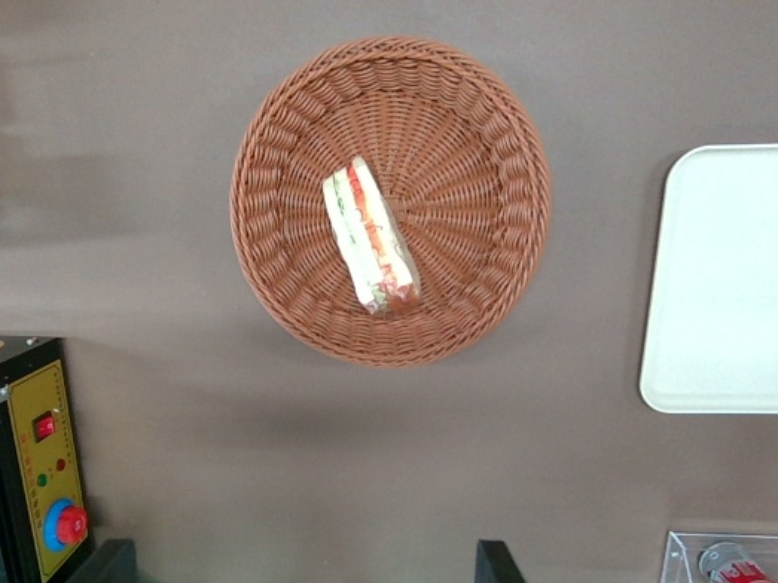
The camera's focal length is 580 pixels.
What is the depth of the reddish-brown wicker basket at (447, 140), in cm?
51.6
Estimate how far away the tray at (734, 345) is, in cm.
58.4
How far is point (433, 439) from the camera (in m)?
0.648
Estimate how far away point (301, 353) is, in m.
0.632
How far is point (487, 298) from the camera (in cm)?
55.9
